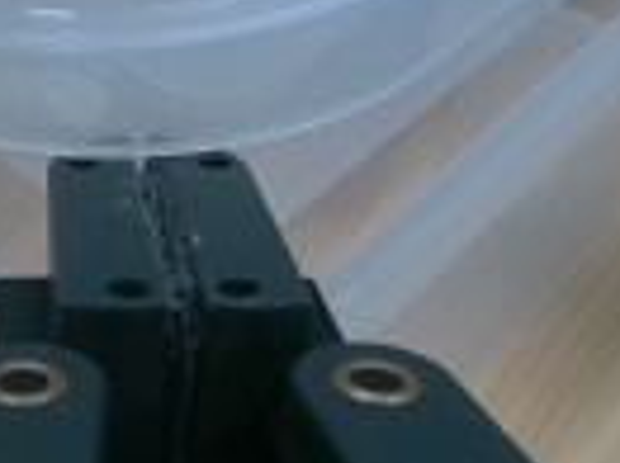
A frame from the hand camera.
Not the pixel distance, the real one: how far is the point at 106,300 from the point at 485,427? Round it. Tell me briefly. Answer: Close to 0.03 m.
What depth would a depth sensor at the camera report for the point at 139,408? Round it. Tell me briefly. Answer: Close to 0.09 m.
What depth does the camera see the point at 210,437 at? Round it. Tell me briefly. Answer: The point at 210,437 sits about 0.09 m away.
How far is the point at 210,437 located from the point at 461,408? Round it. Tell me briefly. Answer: Looks like 0.02 m.
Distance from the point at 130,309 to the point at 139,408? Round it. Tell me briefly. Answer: That's roughly 0.01 m.
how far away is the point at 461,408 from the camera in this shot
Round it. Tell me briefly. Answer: Maybe 0.08 m.
